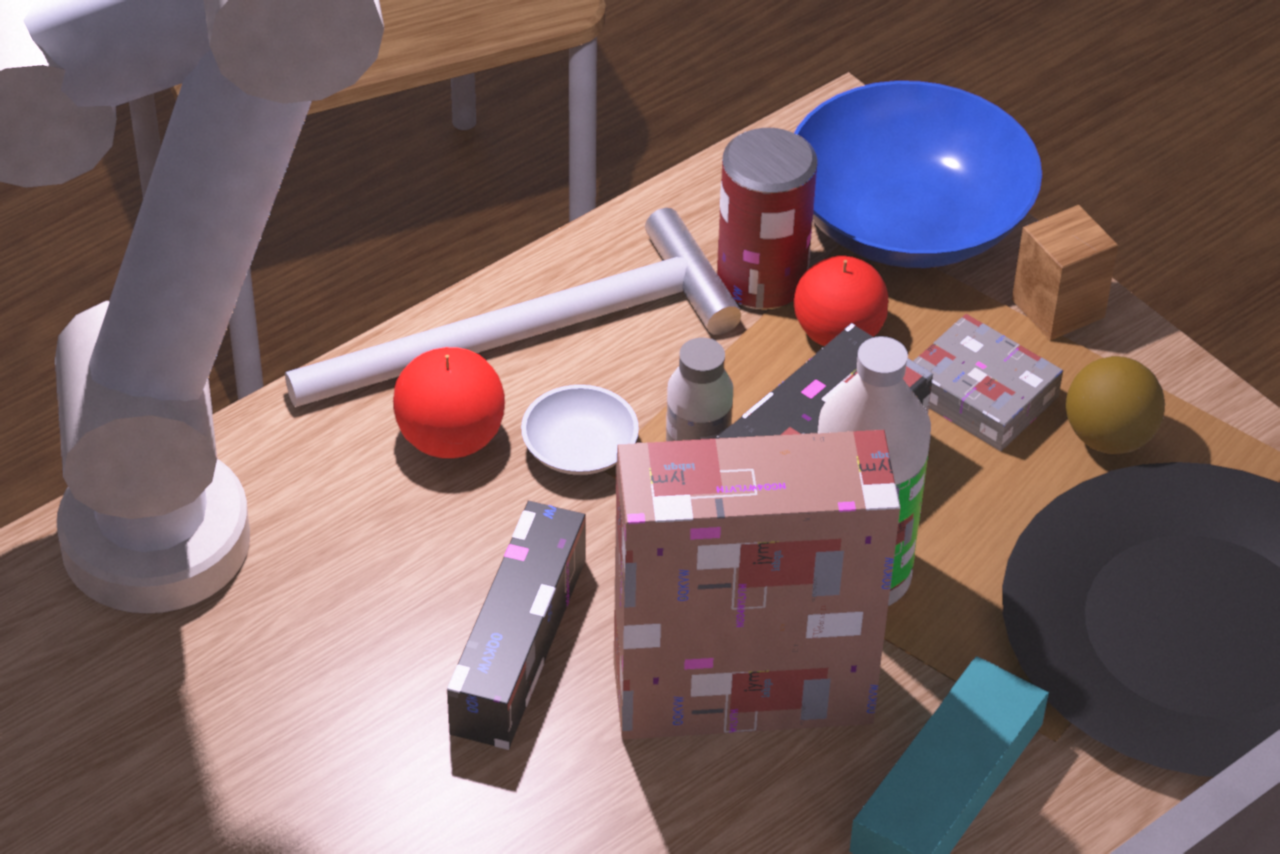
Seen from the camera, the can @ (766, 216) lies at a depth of 2.0 meters.
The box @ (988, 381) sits 2.0 meters from the camera.
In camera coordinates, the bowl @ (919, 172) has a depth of 2.2 meters.
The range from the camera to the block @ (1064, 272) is 2.1 meters.
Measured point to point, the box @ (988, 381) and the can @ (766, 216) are 0.2 meters apart.
